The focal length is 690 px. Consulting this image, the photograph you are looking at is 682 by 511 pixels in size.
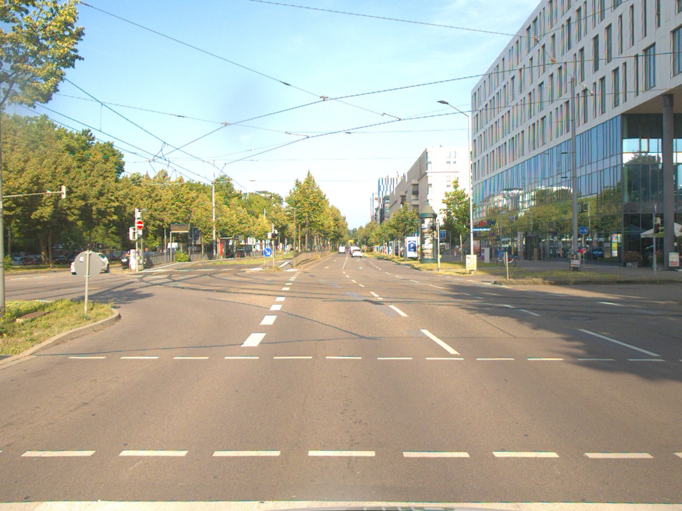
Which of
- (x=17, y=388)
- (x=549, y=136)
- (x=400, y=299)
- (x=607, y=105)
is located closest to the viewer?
(x=17, y=388)

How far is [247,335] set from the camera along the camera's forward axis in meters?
11.8

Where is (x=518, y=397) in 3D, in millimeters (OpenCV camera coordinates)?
(1856, 1412, 7138)

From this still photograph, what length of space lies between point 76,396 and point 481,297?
15.1m

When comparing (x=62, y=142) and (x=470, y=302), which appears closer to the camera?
(x=470, y=302)

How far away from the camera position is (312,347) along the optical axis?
1044 cm

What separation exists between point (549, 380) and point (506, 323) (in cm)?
561

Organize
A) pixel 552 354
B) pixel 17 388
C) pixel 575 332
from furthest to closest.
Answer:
pixel 575 332 → pixel 552 354 → pixel 17 388

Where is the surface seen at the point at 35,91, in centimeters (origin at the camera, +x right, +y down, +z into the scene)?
(-476, -244, 1088)

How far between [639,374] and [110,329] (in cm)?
910

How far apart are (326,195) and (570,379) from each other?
69596mm

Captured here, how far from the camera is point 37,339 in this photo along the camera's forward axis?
10837mm

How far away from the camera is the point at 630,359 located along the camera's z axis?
9381mm

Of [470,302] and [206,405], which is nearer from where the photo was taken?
[206,405]

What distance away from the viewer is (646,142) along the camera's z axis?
163 feet

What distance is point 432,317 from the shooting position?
569 inches

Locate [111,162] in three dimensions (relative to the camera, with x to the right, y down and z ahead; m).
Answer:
(-25.75, -9.90, 78.09)

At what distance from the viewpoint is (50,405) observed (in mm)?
6726

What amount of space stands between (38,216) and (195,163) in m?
30.0

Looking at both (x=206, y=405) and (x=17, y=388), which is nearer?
(x=206, y=405)

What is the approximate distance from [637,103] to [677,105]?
289 cm

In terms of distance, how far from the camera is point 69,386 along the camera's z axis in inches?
300

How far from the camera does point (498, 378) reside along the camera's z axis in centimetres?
793
